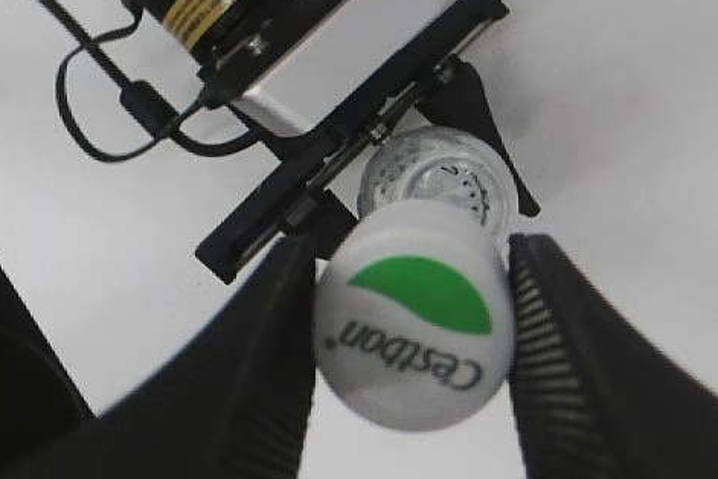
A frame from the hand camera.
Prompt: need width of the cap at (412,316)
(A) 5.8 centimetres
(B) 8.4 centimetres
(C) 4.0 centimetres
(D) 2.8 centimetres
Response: (D)

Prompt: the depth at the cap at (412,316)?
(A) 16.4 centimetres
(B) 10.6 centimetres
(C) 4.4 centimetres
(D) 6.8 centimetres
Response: (B)

